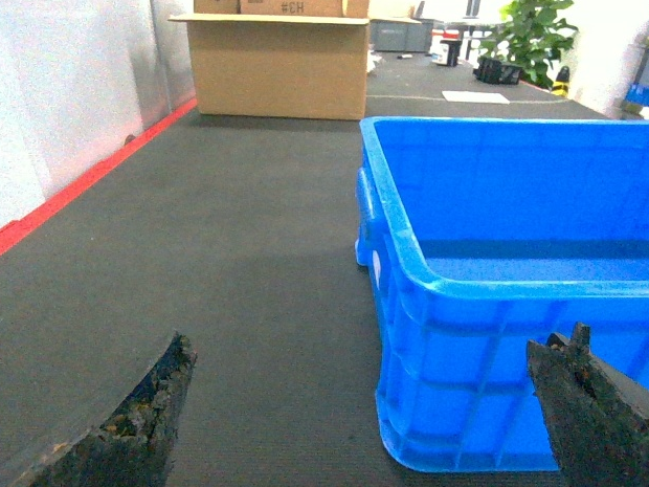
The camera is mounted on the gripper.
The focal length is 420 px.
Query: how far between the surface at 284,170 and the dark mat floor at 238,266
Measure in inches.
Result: 13.7in
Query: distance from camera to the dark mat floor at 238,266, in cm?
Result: 53.0cm
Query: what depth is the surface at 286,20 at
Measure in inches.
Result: 38.3in
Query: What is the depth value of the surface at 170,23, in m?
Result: 1.176m
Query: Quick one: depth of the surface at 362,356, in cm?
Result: 39.5cm
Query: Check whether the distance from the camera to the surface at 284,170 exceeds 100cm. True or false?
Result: false
